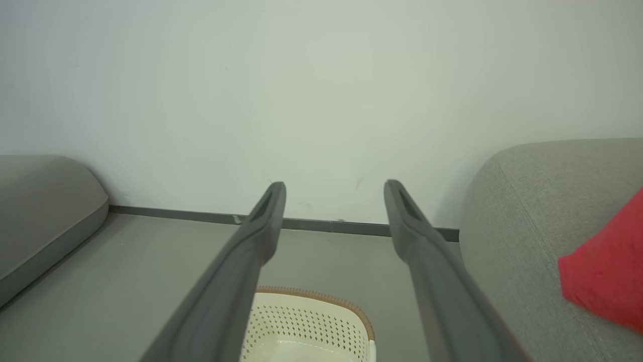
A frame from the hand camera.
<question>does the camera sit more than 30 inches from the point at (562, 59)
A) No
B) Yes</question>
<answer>A</answer>
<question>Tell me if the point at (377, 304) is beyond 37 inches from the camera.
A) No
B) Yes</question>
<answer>A</answer>
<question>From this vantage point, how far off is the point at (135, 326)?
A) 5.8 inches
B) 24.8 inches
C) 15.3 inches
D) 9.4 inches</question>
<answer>B</answer>
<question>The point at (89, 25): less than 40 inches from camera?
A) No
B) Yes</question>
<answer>B</answer>
